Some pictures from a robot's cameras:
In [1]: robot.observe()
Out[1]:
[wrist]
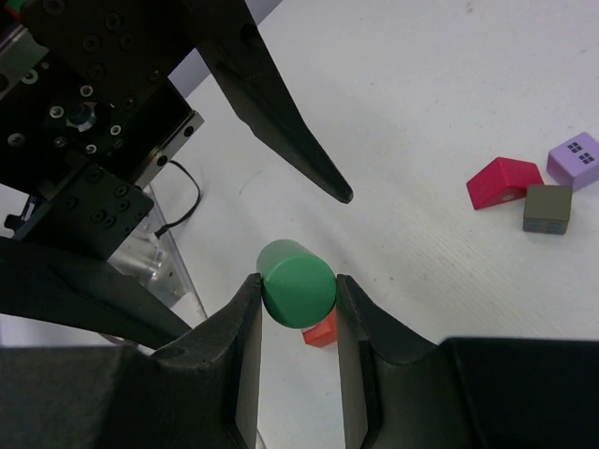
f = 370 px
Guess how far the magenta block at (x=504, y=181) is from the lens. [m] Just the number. 0.294
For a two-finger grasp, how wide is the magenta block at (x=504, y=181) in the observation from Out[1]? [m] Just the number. 0.037
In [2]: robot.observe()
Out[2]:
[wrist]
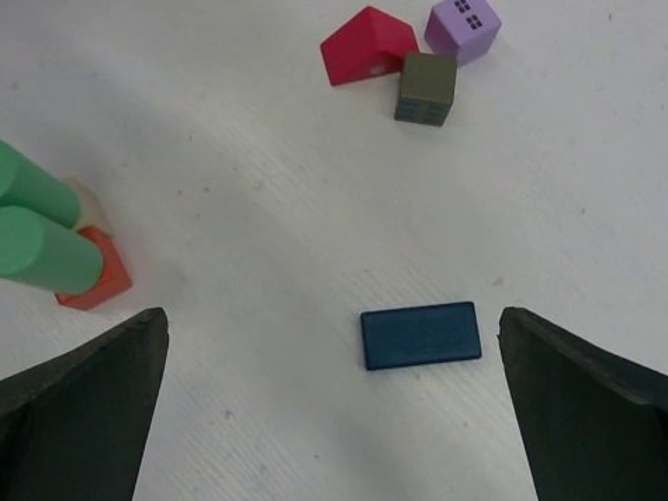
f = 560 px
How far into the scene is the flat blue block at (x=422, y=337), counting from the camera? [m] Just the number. 0.281
